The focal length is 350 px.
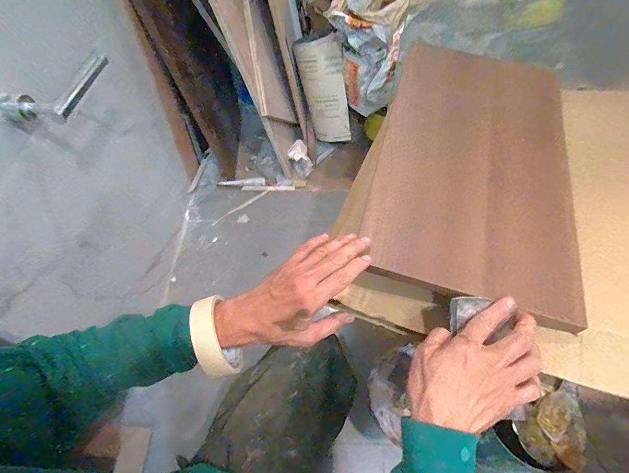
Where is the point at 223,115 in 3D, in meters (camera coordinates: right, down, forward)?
(-0.311, -0.410, 1.184)

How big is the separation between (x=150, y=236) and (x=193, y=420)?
1.559ft

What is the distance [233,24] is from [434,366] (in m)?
0.931

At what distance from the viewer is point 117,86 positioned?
69.3 cm

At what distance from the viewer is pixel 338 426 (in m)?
0.648

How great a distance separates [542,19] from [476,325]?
127.5 cm

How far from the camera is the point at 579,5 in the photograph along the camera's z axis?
0.917 m

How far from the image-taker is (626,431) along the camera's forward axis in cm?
78.8

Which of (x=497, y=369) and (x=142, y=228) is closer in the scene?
(x=497, y=369)

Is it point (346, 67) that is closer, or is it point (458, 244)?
point (458, 244)

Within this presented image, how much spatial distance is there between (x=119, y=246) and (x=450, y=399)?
28.88 inches

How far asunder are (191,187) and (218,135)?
0.213 metres

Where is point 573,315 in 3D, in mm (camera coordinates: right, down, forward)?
(291, 88, 390)

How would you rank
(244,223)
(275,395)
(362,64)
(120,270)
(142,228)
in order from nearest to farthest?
(275,395) → (120,270) → (142,228) → (362,64) → (244,223)

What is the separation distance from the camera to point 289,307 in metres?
0.361

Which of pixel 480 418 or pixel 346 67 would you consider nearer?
pixel 480 418

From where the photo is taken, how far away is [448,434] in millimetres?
322

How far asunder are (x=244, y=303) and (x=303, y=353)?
344 millimetres

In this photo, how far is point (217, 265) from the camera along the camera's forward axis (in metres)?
1.048

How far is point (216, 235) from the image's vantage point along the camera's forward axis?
3.585 feet

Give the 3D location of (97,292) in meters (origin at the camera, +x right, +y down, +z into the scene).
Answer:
(-0.408, 0.106, 0.654)

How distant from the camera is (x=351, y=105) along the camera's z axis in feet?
3.884

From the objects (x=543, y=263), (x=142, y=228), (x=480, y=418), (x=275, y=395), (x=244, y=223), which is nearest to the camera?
(x=480, y=418)
